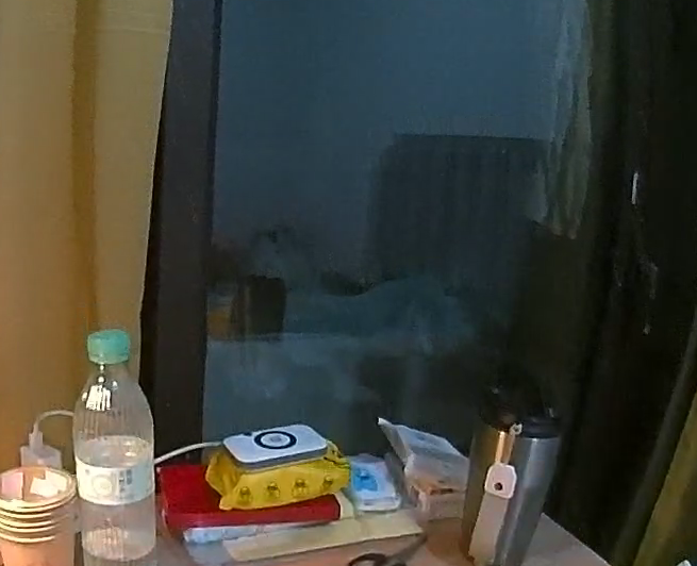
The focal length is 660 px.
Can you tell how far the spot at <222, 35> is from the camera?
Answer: roughly 74.9 cm
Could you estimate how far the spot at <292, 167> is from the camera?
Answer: roughly 84.8 cm
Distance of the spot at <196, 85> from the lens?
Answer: roughly 69.4 cm
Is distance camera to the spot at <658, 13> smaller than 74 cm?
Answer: no
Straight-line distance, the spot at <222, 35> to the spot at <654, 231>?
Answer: roughly 81.4 cm
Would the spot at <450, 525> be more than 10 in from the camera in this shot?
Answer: yes
